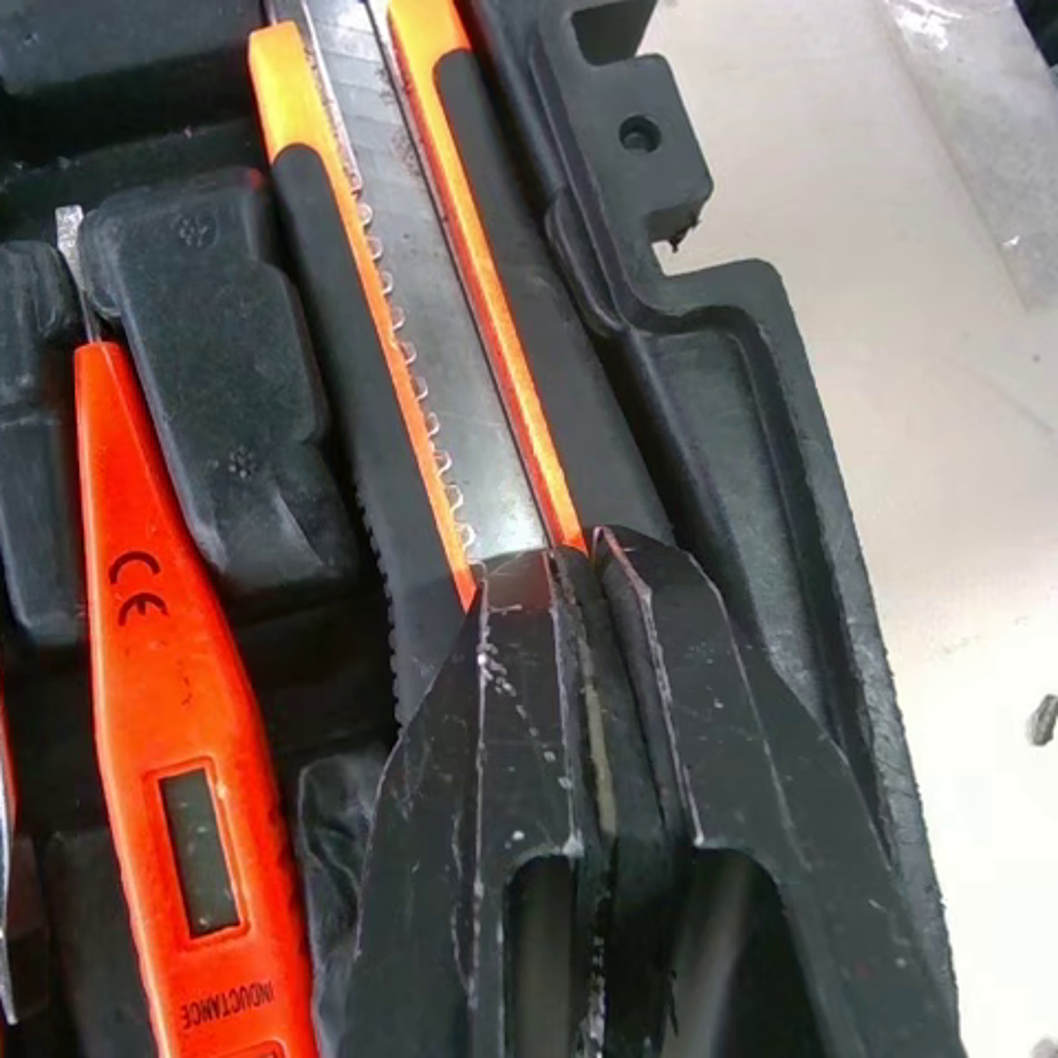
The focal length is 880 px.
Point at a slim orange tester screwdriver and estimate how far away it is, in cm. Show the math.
Pixel: (166, 750)
Edge pixels: (94, 722), (250, 692)
Apparent size = √((250 - 94)² + (722 - 692)²) = 159 px
Physical size ≈ 1.6 cm
Distance = focal length · physical size / apparent size = 880 · 1.6 / 159 = 8.9 cm
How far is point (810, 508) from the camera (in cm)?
9.1
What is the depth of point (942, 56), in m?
0.132
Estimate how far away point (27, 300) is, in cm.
9.8
